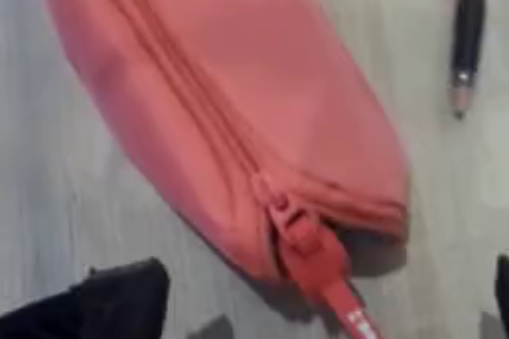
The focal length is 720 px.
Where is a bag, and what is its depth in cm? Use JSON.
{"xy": [216, 69], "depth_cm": 22.5}
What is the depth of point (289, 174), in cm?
21.8
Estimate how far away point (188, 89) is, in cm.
21.9
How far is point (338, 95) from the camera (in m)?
0.239
